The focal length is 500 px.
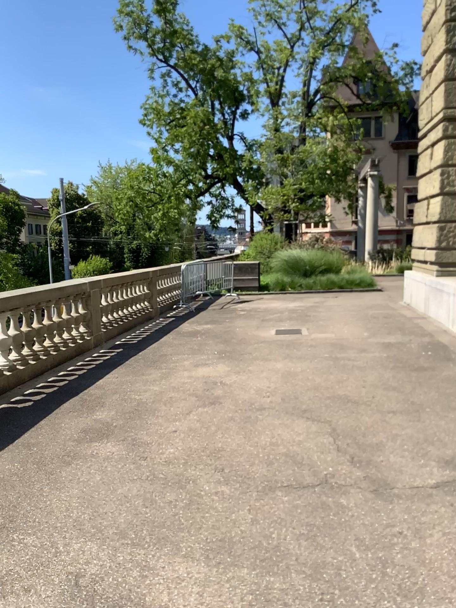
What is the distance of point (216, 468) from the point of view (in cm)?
346

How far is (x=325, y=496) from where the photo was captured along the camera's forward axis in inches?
119

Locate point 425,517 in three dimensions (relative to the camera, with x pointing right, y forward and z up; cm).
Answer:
(107, 272, -119)

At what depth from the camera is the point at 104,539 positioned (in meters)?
2.69

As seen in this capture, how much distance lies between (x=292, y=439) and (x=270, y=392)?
3.69ft

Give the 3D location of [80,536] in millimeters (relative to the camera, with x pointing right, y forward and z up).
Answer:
(-791, 2727, -1294)

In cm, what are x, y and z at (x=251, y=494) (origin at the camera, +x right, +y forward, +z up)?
(15, 309, -120)

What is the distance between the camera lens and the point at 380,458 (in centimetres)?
349

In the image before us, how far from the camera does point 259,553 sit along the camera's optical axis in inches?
97.6

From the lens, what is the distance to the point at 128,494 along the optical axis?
3.17 meters

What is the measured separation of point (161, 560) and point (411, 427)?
2.38 meters

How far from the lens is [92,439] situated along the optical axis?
4133mm

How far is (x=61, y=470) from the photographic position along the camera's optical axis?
3570mm

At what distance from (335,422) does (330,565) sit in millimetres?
1871

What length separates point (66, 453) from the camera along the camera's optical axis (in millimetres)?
3865
